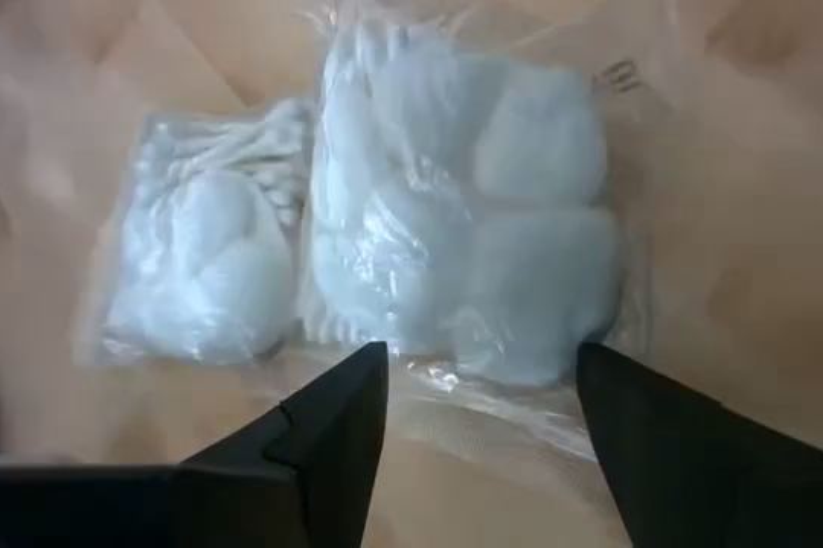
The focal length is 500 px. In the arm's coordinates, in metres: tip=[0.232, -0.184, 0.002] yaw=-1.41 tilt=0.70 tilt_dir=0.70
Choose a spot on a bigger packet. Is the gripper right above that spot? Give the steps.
Bigger packet: at (473, 229)
Going straight down, the gripper lands at: (485, 364)
Gap right in the image ≈ 0.001 m
Gap up in the image ≈ 0.029 m
Image right, in the arm's axes = (cos(yaw), sin(yaw)) = (cos(-1.41), sin(-1.41)) = (0.160, -0.987)
Image up, in the arm's axes = (-sin(yaw), cos(yaw)) = (0.987, 0.160)
Move = gap right × image right + gap up × image up = 0.001 × (0.160, -0.987) + 0.029 × (0.987, 0.160) = (0.029, 0.004) m
Goal = tip + move = (0.232, -0.184) + (0.029, 0.004) = (0.261, -0.180) m
Length of the move = √(0.029² + 0.004²) = 0.029 m
Lined up (within 0.02 m)? 0.029 ≥ 0.02, so no
